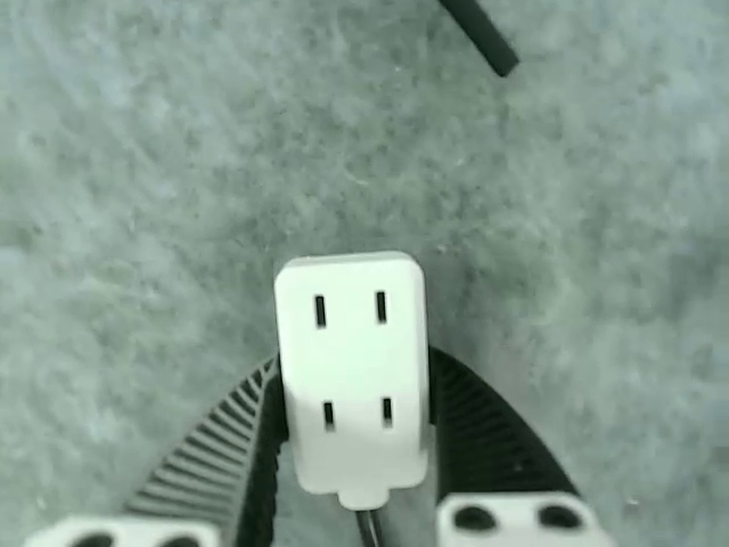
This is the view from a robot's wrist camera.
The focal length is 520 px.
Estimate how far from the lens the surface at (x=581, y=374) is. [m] The depth is 0.113 m.
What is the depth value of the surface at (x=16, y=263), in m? It's roughly 0.099 m from the lens.
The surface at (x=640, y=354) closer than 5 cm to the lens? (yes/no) no
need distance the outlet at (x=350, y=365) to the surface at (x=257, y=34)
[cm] ~5.8 cm
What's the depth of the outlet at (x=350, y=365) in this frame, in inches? Estimated at 3.7 in.
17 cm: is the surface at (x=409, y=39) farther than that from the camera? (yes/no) no
